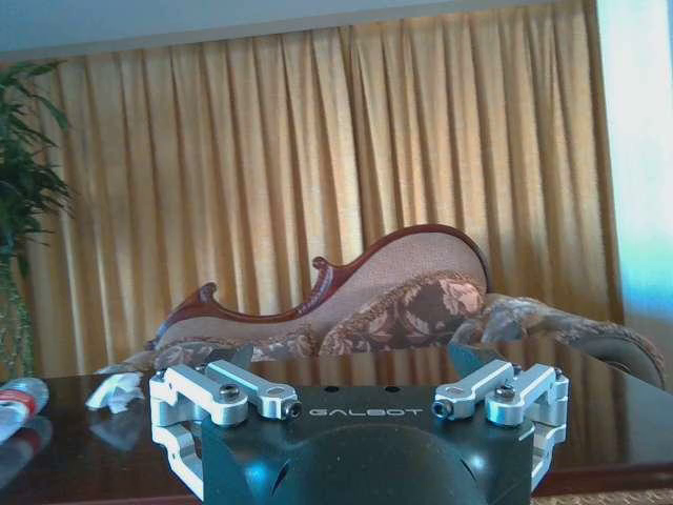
Determine whether the tabletop seen at (x=611, y=409) is positioned farther from the camera than the point at (x=596, y=52).
A. No
B. Yes
A
As seen in the photo, which lies farther from the camera: the point at (x=217, y=224) or the point at (x=34, y=180)?
A. the point at (x=34, y=180)
B. the point at (x=217, y=224)
B
Say how much deeper the point at (x=235, y=108) sits than the point at (x=641, y=129).
A. 3.9 feet
B. 2.3 feet
C. 0.8 feet
D. 1.3 feet
B
Need depth of the point at (x=523, y=91) from the camera.
A. 3.2 feet
B. 8.3 feet
C. 5.1 feet
D. 13.3 feet
B
